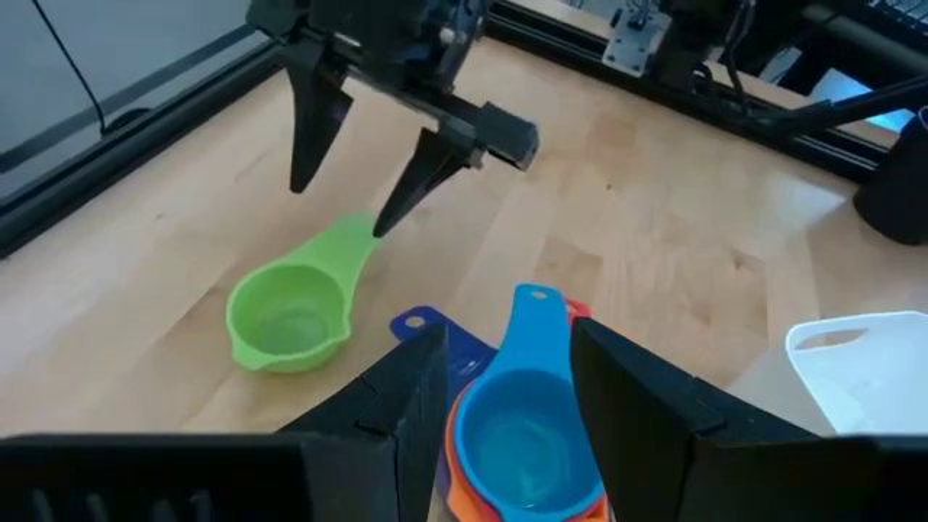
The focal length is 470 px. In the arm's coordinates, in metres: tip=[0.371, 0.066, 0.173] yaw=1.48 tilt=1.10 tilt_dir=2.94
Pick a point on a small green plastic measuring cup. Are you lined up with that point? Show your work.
Small green plastic measuring cup: pixel (292, 305)
Spot straight below the gripper: below the picture
Offset right in the picture ≈ -0.089 m
Offset up in the picture ≈ 0.117 m
Picture right, in the arm's axes = (cos(yaw), sin(yaw)) = (cos(1.48), sin(1.48)) = (0.091, 0.996)
Picture up, in the arm's axes = (-sin(yaw), cos(yaw)) = (-0.996, 0.091)
Move = offset right * picture right + offset up * picture up = -0.089 * (0.091, 0.996) + 0.117 * (-0.996, 0.091) = (-0.125, -0.078) m
Target = tip + move = (0.371, 0.066) + (-0.125, -0.078) = (0.246, -0.012) m
Length of the move = sqrt((-0.125)^2 + (-0.078)^2) = 0.147 m
Lined up (within 0.02 m)? 0.147 >= 0.02, so no
